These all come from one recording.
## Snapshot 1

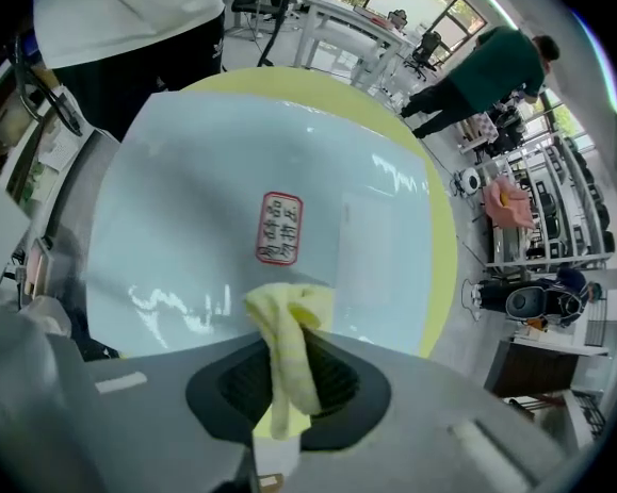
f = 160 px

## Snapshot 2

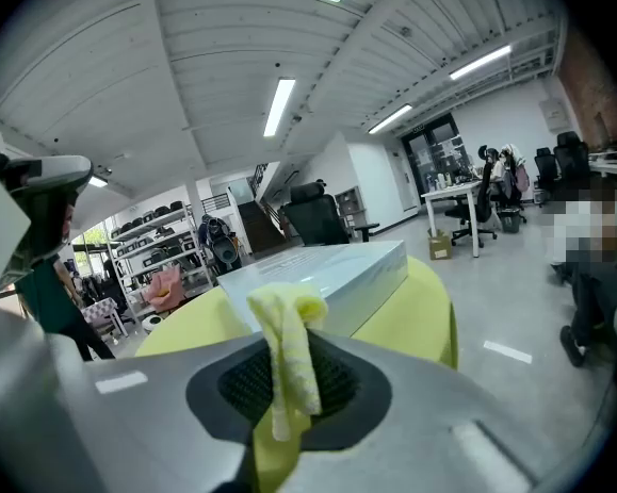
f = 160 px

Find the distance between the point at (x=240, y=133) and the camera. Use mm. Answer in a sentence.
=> It's about 2474 mm away.
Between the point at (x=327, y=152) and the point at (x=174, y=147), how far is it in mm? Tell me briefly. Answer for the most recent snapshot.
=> roughly 3502 mm
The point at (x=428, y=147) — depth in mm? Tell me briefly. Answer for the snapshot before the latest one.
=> Maybe 1527 mm.
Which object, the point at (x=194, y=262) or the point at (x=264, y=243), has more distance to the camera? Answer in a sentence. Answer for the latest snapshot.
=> The point at (x=264, y=243) is more distant.
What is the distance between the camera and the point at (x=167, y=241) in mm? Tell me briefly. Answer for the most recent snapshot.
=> 2475 mm.
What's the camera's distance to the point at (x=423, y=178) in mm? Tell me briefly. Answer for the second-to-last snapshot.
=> About 259 mm.
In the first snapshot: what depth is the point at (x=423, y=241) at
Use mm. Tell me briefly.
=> 246 mm, roughly.
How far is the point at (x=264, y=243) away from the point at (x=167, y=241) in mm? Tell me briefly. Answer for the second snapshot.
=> Around 3510 mm, point to point.
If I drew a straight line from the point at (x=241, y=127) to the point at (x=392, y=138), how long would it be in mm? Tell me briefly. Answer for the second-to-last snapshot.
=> Roughly 256 mm in a straight line.
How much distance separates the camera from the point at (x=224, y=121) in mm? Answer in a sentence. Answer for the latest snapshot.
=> The camera is 1801 mm from the point at (x=224, y=121).
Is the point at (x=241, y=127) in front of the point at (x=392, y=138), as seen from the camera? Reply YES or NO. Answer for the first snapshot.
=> YES
